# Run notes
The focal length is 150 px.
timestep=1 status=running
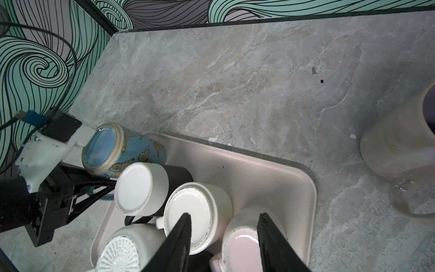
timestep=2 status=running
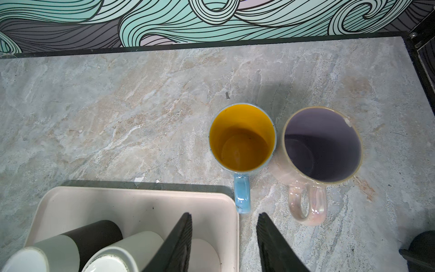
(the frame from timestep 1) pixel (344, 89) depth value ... 27.8cm.
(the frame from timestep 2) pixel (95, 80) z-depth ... 39.3cm.
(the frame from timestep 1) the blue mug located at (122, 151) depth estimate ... 24.1cm.
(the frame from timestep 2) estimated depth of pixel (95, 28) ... 40.3cm.
